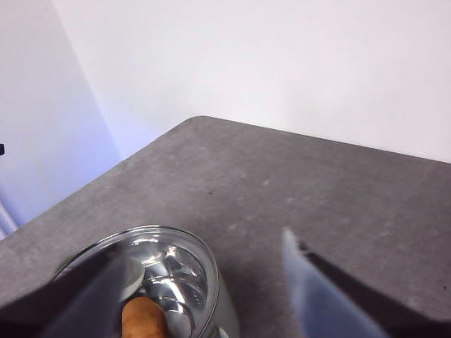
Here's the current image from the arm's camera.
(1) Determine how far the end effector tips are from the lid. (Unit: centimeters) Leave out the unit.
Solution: 41.9
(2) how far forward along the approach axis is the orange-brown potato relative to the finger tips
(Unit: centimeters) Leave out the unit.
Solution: 22.8
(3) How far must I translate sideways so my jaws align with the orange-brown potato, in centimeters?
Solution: left 7.5
